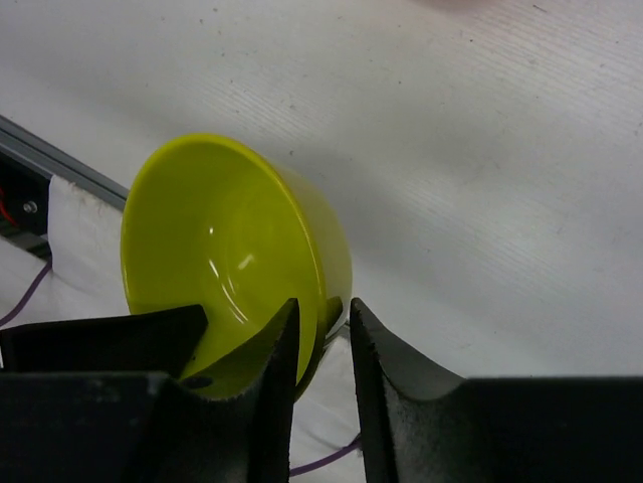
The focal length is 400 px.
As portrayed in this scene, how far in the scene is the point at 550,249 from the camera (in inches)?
11.36

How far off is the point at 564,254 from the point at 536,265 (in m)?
0.020

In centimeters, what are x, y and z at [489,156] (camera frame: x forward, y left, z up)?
(27.9, -11.4, 6.5)

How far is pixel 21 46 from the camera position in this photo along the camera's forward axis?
0.371 m

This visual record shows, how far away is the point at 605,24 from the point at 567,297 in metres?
0.183

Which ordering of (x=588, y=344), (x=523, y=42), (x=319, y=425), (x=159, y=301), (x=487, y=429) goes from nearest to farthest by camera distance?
1. (x=487, y=429)
2. (x=159, y=301)
3. (x=523, y=42)
4. (x=588, y=344)
5. (x=319, y=425)

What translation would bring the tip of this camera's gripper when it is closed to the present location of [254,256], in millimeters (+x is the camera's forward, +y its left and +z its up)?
(37, 34, 14)

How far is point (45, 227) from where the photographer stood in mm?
438

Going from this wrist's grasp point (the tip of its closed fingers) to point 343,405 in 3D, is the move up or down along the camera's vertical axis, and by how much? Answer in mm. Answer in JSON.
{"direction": "down", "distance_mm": 141}

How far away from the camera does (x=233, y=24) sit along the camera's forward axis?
0.302 meters

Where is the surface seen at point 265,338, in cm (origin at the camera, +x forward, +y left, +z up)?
(10.1, 1.6, -2.3)

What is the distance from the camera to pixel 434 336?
1.128ft

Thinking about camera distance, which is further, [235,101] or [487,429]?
[235,101]

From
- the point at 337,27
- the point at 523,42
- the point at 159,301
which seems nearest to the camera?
the point at 159,301

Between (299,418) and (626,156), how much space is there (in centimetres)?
37.0

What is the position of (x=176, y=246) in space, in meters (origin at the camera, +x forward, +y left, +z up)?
(0.182, 0.071, 0.001)

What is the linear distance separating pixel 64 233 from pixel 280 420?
44.9cm

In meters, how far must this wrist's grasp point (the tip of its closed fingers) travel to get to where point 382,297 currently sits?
0.204

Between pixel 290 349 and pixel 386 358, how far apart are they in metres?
0.037

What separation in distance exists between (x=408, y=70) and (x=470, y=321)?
0.664 feet

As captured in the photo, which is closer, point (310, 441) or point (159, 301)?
point (159, 301)

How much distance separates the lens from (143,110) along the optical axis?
0.354 metres

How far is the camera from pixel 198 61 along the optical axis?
1.055 ft

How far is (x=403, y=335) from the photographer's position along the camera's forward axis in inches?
13.90

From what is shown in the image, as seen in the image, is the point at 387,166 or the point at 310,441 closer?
the point at 387,166

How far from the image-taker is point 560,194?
0.274 m

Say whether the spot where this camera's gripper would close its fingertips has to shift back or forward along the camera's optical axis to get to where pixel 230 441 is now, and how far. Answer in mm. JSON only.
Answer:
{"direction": "back", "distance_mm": 95}
